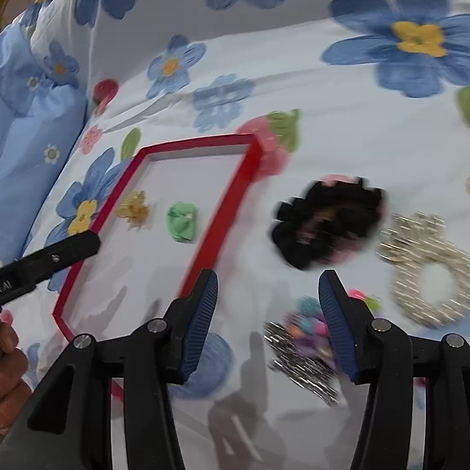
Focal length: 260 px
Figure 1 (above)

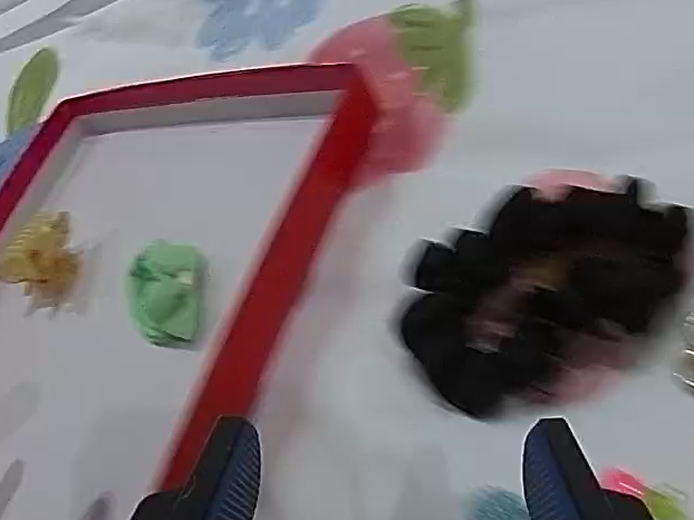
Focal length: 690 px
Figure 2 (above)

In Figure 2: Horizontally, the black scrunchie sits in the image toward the right.
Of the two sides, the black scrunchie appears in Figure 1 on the right.
